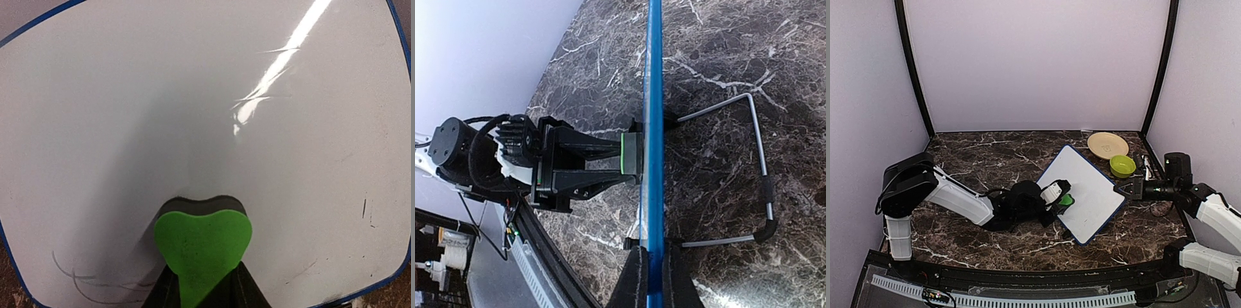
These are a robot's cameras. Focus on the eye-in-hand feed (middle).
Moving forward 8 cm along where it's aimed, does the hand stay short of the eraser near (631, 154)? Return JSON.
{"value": true}
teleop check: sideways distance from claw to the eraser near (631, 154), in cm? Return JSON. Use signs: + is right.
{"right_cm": -2.0}
